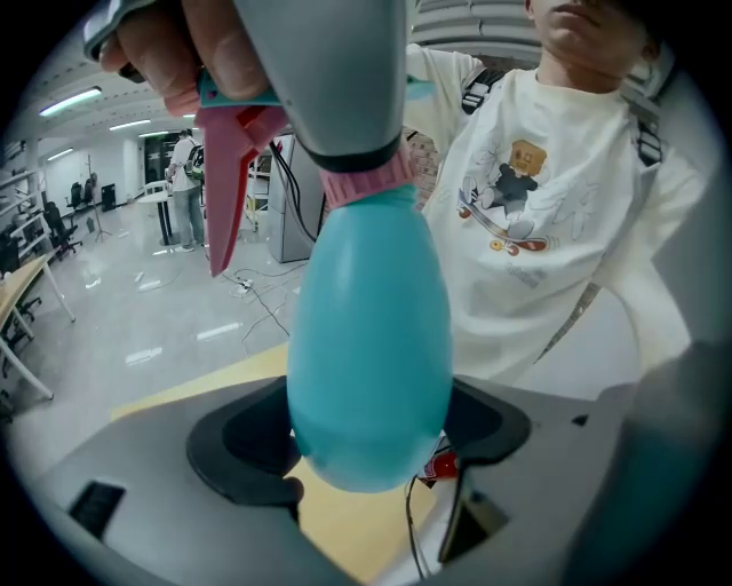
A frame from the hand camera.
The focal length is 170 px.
Q1. What is the distance between the camera and the spot at pixel (x=374, y=353)?
A1. 50 millimeters.

Q2. How much is the distance from the teal egg-shaped plastic bottle at pixel (x=366, y=331) to the spot at pixel (x=374, y=353)?
A2. 7 millimeters.

Q3. Compare the spot at pixel (x=283, y=268) with the spot at pixel (x=323, y=372): which one is closer to the camera?
A3. The spot at pixel (x=323, y=372).

Q4. Relative to the teal egg-shaped plastic bottle at pixel (x=366, y=331), how far back does the spot at pixel (x=287, y=244) sit?
A4. 2152 millimeters.

